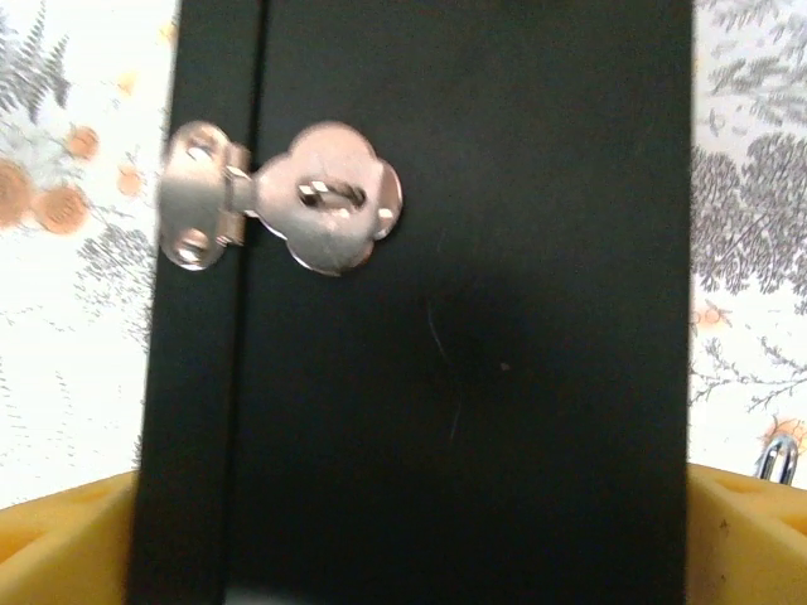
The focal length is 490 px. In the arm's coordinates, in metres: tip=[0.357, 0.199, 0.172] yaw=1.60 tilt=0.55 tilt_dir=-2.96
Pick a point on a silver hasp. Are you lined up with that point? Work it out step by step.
Silver hasp: pixel (296, 195)
Going straight down, the gripper lands at: (413, 489)
Offset right in the image ≈ -0.015 m
Offset up in the image ≈ 0.050 m
Image right, in the arm's axes = (cos(yaw), sin(yaw)) = (cos(1.60), sin(1.60)) = (-0.029, 1.000)
Image up, in the arm's axes = (-sin(yaw), cos(yaw)) = (-1.000, -0.029)
Move = offset right * image right + offset up * image up = -0.015 * (-0.029, 1.000) + 0.050 * (-1.000, -0.029) = (-0.050, -0.016) m
Target = tip + move = (0.357, 0.199) + (-0.050, -0.016) = (0.307, 0.183) m
Length of the move = sqrt((-0.050)^2 + (-0.016)^2) = 0.052 m
Lined up (within 0.02 m)? 0.052 >= 0.02, so no
